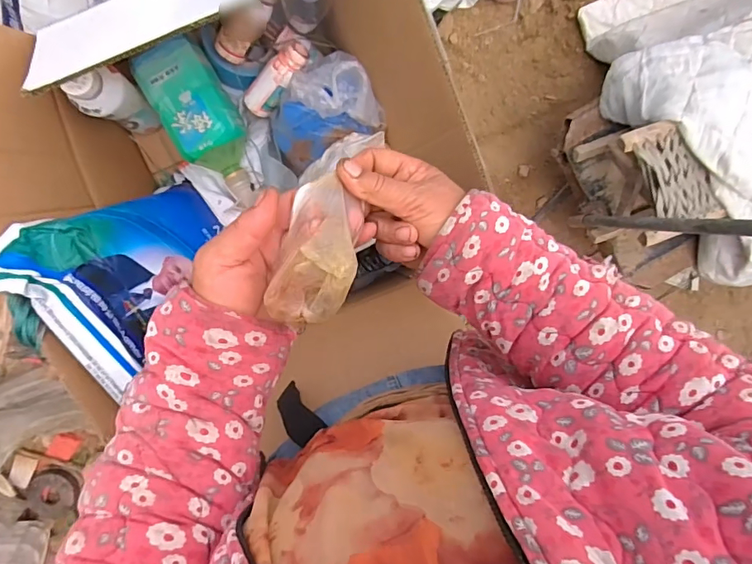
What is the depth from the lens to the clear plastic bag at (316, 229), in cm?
32.3
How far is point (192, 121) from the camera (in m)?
0.622
